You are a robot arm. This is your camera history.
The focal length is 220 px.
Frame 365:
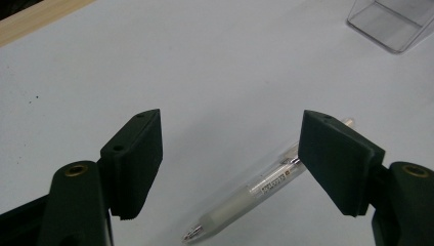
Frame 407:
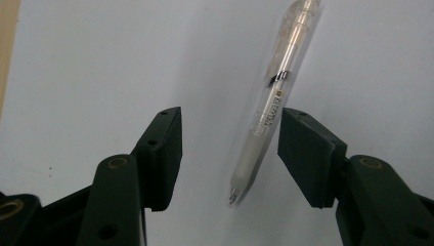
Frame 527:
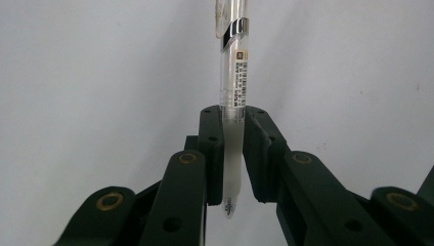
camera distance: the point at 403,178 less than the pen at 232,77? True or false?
false
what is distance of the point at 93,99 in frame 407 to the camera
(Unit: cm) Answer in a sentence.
It's 20.9 cm away.
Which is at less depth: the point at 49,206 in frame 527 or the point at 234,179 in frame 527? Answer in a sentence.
The point at 234,179 in frame 527 sits closer.
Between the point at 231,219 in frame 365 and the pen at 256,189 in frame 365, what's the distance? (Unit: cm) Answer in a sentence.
It comes to 2.7 cm.
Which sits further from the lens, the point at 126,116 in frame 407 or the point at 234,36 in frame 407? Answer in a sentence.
The point at 126,116 in frame 407 is deeper.
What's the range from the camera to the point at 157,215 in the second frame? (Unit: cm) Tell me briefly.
About 18.7 cm from the camera.
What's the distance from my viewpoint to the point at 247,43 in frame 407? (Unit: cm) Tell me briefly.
Roughly 15.6 cm from the viewpoint.
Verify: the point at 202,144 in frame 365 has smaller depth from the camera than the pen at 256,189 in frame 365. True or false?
false
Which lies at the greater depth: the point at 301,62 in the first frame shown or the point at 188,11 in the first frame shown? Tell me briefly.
The point at 188,11 in the first frame shown.
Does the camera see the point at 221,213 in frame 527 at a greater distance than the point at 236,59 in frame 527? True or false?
true
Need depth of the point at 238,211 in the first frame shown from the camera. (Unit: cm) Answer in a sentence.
I'd say 15.2 cm.
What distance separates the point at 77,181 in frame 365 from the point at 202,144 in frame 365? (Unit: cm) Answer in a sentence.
That's roughly 12.3 cm.
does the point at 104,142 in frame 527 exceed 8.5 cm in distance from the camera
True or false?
true
